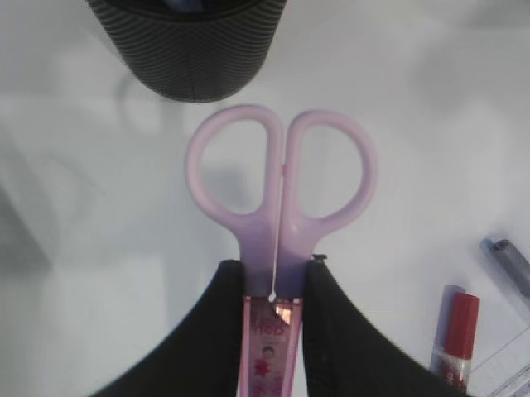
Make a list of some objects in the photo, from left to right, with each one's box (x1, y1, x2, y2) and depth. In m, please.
- black mesh cup: [87, 0, 286, 103]; 0.140 m
- red marker: [441, 293, 479, 392]; 0.216 m
- gray pen cap: [489, 240, 530, 298]; 0.225 m

